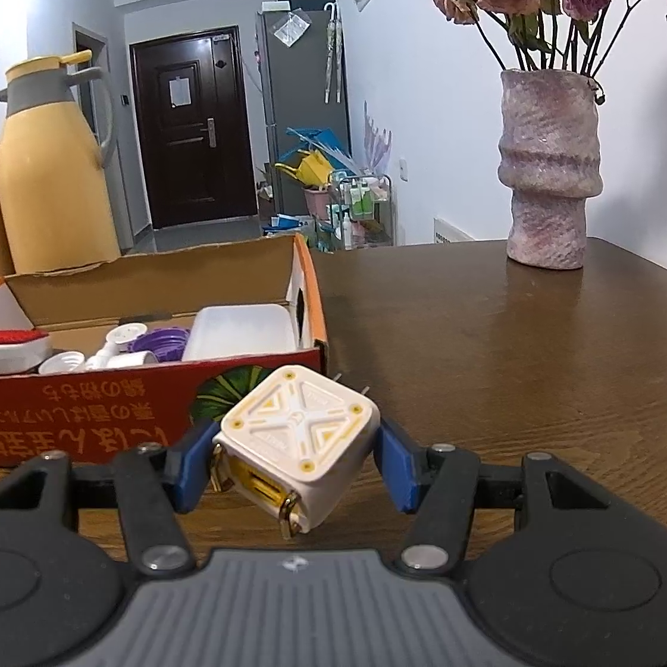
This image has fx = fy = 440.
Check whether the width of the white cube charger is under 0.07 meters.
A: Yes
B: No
A
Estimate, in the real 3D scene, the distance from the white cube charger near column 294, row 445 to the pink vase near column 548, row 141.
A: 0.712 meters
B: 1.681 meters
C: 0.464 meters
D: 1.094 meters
C
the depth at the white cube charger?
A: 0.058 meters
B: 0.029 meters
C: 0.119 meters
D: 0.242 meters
C
